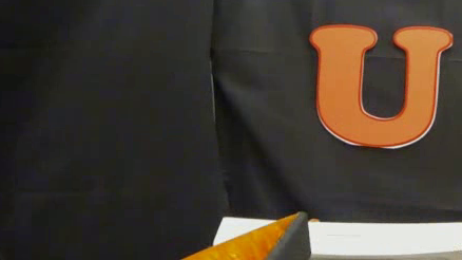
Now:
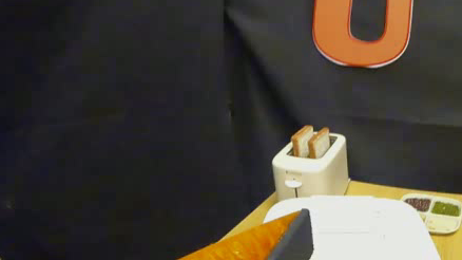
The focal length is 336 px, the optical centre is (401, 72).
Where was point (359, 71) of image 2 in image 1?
[375, 152]
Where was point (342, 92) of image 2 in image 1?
[356, 176]
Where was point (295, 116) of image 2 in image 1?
[302, 201]
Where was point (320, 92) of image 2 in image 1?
[329, 176]
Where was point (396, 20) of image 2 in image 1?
[418, 90]
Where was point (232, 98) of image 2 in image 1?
[229, 176]
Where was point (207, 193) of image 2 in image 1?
out of view
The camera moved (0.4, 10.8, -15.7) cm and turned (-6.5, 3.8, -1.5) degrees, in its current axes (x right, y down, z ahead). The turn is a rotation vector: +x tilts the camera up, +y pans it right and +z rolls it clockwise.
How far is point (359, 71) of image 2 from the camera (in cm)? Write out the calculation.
Match in image 1: (375, 152)
Lens distortion: too large to triangulate
Depth by eye ≈ 83.6 cm
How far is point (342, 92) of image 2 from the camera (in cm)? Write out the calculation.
Match in image 1: (356, 176)
Lens distortion: too large to triangulate
Depth by eye ≈ 84.2 cm
